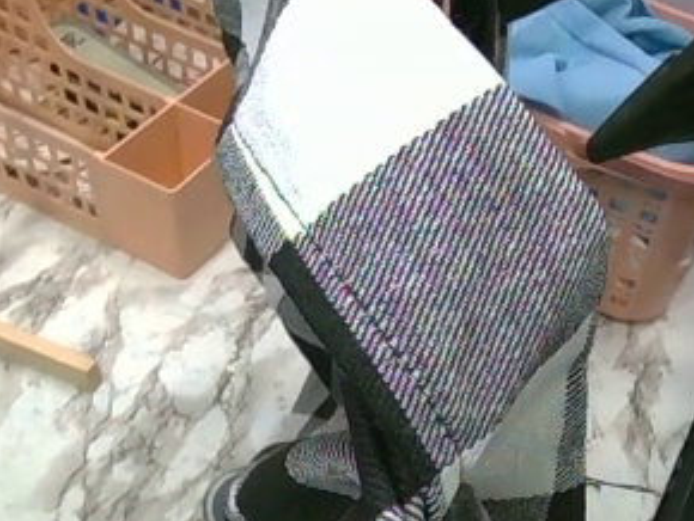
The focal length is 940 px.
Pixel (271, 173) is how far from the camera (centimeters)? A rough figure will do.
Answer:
about 13 centimeters
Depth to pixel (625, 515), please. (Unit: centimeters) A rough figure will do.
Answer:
about 60 centimeters
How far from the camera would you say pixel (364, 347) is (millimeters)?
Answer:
about 117 millimeters
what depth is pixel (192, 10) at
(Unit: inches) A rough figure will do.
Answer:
about 37 inches
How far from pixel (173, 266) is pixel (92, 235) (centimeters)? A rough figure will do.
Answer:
about 8 centimeters
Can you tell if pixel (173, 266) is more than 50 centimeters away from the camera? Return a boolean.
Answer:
true
